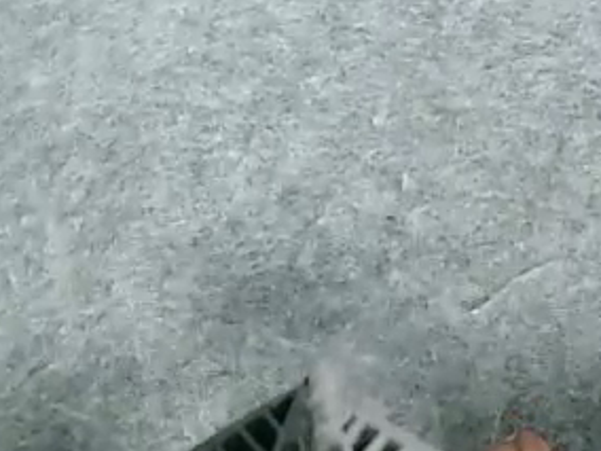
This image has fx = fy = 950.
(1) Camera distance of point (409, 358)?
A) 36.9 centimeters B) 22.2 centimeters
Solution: B
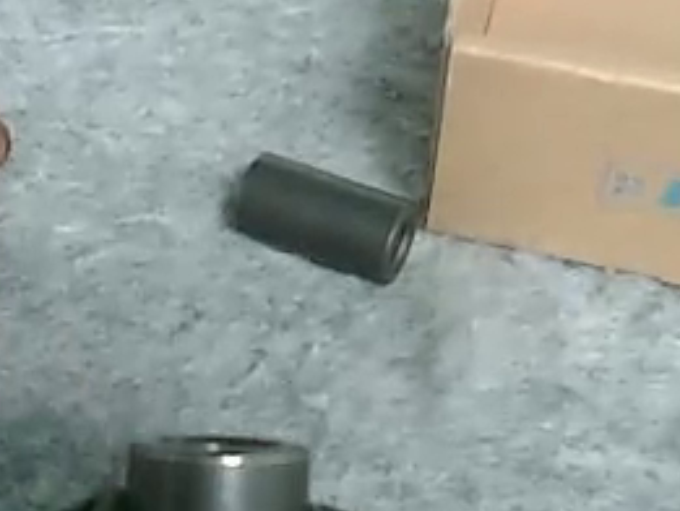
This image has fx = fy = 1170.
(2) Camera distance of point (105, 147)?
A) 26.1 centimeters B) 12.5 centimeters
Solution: A
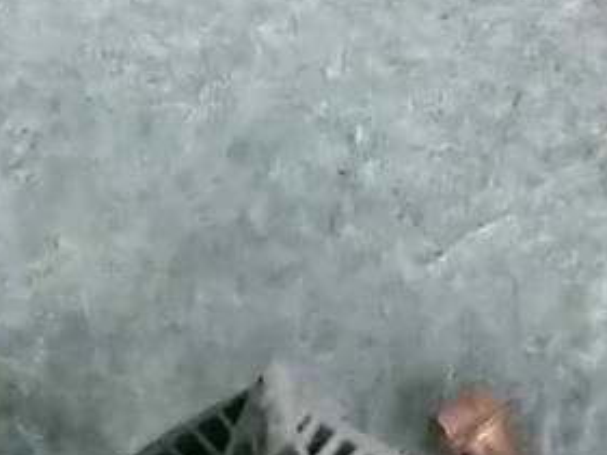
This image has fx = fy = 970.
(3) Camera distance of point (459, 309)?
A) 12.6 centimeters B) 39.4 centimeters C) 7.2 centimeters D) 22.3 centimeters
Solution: D
